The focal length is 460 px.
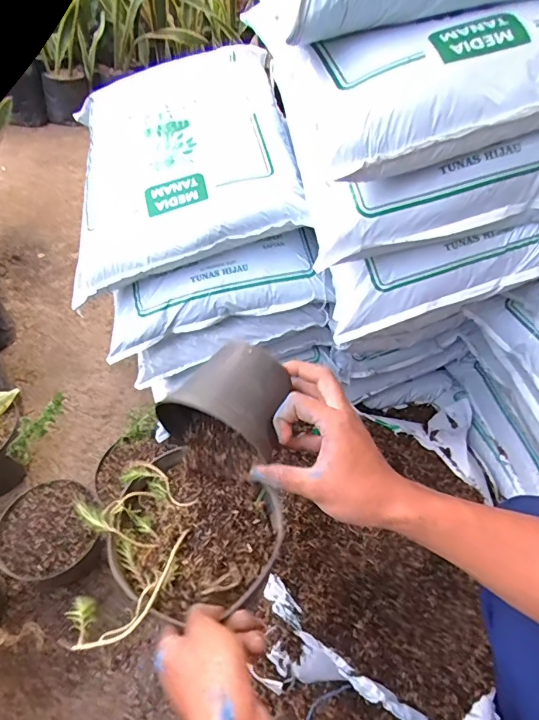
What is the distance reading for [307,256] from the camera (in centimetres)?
61.9

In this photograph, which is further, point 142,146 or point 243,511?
point 142,146

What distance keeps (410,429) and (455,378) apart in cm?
17.2

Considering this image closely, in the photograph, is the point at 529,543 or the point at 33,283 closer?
the point at 529,543

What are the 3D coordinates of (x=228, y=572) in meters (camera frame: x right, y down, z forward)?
(-0.038, 0.199, 0.432)

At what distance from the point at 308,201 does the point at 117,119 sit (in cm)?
33.6

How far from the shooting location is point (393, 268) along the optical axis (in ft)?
1.72

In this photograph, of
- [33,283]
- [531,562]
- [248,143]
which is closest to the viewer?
[531,562]

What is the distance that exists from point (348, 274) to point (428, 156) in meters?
0.18

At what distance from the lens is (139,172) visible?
594 millimetres

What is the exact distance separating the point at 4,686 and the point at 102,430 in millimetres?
415

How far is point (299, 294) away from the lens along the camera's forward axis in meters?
0.62

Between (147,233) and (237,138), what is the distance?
7.16 inches

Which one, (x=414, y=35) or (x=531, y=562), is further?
(x=414, y=35)

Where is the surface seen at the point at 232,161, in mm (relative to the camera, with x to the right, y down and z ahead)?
(-46, -251, 585)

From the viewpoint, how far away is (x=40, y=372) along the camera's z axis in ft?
3.30

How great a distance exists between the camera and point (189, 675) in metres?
0.34

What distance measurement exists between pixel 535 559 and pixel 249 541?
24.6cm

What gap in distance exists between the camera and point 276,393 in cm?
43.3

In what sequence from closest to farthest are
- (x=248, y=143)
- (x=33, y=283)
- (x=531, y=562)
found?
1. (x=531, y=562)
2. (x=248, y=143)
3. (x=33, y=283)

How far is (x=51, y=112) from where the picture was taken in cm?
180.7

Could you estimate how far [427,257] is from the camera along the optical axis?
52.3 cm

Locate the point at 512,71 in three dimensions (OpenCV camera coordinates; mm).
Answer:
(210, -249, 399)
